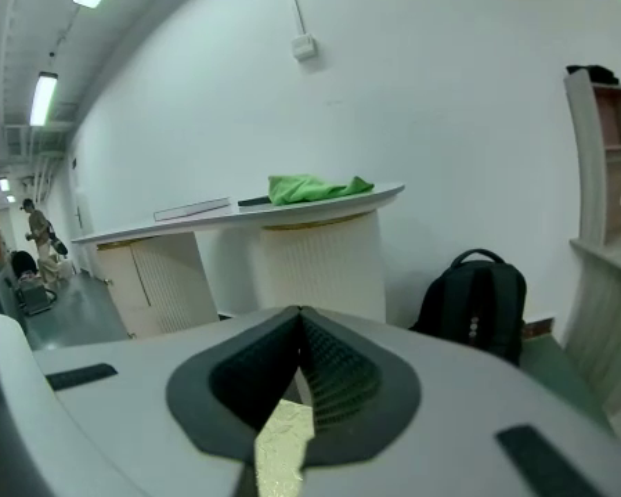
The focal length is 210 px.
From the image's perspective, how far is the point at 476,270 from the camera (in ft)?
1.672

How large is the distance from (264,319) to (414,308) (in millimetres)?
859

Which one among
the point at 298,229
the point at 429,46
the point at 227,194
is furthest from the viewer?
the point at 227,194

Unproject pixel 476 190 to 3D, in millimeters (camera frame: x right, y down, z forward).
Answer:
(566, -173, 591)

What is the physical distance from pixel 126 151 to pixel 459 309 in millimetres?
2176

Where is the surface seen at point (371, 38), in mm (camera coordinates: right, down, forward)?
(235, -733, 506)

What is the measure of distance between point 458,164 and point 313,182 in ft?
1.874

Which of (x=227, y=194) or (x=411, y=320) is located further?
(x=227, y=194)

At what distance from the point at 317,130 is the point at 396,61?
15.11 inches

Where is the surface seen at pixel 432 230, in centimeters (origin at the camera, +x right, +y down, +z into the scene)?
(43.1, -5.2, 68.9)

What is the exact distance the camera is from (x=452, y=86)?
49.2 cm

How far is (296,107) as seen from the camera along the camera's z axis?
69.2 cm

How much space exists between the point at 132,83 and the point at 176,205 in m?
1.123

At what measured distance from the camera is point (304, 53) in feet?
1.880

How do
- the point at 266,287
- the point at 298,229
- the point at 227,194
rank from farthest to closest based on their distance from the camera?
the point at 266,287, the point at 227,194, the point at 298,229

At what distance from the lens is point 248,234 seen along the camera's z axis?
998mm

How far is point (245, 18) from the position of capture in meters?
0.593

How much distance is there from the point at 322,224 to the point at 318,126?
0.526 metres

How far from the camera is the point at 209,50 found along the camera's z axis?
2.314 ft

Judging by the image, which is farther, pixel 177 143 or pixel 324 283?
pixel 177 143

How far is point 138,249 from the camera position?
57.5 centimetres

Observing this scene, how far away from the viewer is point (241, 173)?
87.9 cm

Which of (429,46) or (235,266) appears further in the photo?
(235,266)
